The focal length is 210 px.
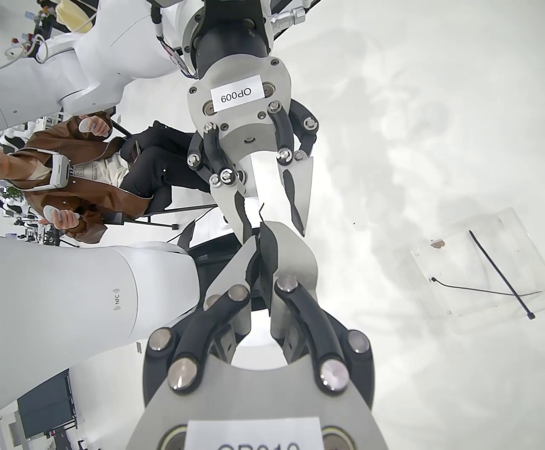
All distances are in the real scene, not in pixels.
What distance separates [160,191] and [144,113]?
55.08 inches

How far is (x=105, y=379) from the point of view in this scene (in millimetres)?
2080

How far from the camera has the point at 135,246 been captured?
46.8 cm

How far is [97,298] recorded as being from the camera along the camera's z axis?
0.33 meters

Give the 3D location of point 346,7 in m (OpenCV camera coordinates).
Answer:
(0.121, -0.333, 0.287)

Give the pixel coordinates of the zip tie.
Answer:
[259, 212]

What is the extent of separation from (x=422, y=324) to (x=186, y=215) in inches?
53.91

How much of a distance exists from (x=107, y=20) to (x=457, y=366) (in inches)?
20.94

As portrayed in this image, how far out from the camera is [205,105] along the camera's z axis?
13.7 centimetres

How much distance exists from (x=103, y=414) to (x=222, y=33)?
3.61 m

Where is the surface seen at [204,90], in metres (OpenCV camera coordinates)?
(-0.044, -0.089, 0.136)

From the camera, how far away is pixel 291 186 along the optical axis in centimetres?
13.2

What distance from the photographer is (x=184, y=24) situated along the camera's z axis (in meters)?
0.14

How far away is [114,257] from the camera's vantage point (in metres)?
0.39

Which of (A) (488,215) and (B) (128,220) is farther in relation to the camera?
(B) (128,220)

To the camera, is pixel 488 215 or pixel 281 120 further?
pixel 488 215

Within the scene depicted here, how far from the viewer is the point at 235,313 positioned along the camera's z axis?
75mm
